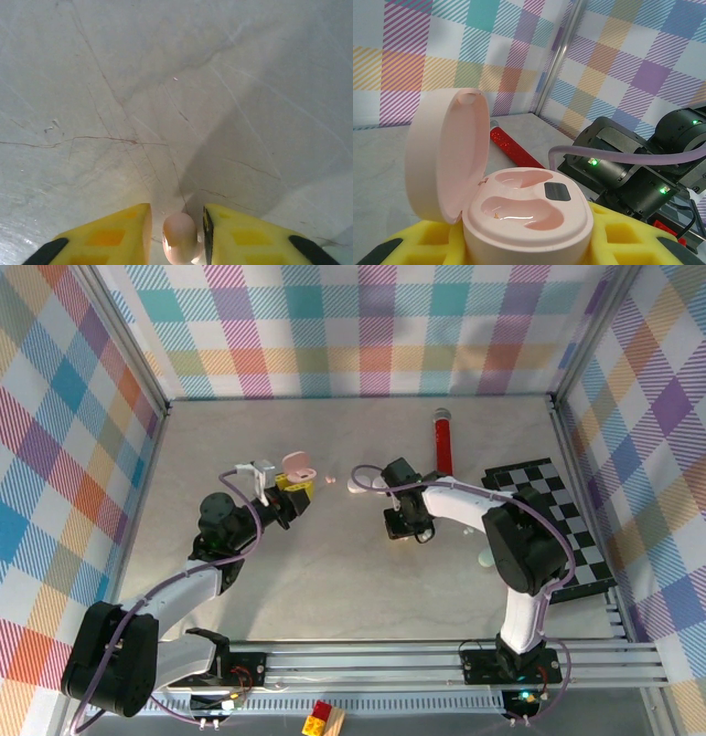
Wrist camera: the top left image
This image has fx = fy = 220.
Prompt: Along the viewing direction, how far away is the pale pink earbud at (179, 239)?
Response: About 8.8 centimetres from the camera.

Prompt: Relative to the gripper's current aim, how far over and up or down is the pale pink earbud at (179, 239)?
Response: About 0.1 centimetres to the right and 0.5 centimetres down.

